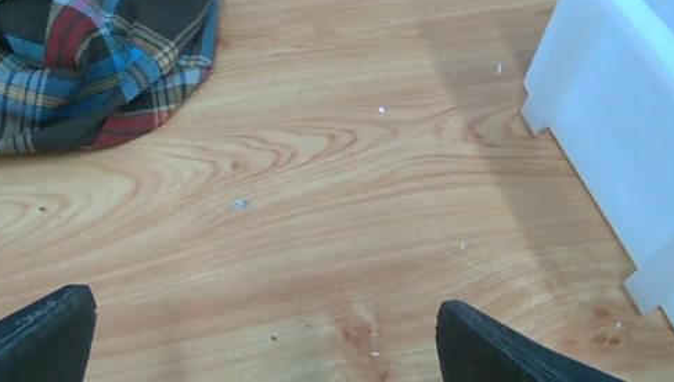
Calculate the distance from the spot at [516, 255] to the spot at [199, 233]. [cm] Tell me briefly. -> About 12.9 cm, straight-line.
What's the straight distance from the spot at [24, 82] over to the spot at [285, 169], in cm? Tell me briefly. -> ~11.9 cm
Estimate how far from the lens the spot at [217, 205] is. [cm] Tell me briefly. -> Roughly 25.3 cm from the viewpoint.
